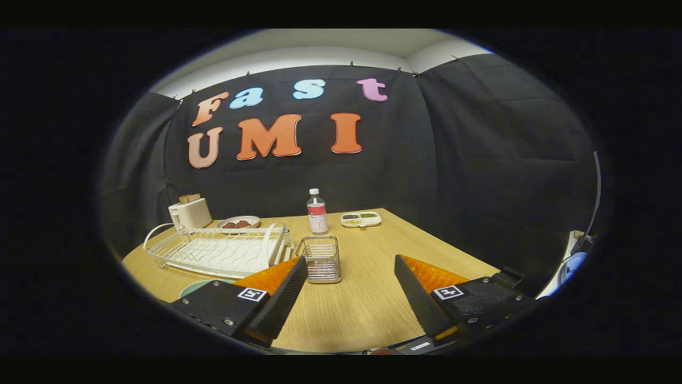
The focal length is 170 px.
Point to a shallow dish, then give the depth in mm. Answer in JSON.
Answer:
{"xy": [238, 222], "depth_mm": 650}

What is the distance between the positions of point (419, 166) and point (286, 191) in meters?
0.708

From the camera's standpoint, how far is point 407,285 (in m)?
0.107

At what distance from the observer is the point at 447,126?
2.342ft

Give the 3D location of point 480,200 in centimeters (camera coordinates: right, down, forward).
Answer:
(63.2, 0.9, 62.8)

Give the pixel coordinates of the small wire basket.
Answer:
[321,259]

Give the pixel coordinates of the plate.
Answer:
(187,291)

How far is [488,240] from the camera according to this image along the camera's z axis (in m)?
0.591

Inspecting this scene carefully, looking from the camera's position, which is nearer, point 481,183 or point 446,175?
point 481,183

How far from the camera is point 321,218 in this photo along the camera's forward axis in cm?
55.7

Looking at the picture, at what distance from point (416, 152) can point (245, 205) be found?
96.5 centimetres

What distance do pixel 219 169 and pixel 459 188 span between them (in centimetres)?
125.7

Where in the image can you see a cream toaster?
(189,212)

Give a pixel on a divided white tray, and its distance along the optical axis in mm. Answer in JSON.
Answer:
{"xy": [362, 217], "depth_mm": 682}

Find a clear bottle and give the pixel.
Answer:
(317, 212)

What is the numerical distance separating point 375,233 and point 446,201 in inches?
21.62

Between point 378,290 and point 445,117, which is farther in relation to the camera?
point 445,117

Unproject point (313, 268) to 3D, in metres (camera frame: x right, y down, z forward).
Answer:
(-0.057, 0.145, 0.294)

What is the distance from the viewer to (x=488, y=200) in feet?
1.916

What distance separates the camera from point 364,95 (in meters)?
0.780

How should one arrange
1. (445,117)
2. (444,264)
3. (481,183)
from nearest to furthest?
(444,264)
(481,183)
(445,117)

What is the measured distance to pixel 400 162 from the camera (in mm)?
876

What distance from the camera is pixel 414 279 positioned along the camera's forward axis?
0.096m
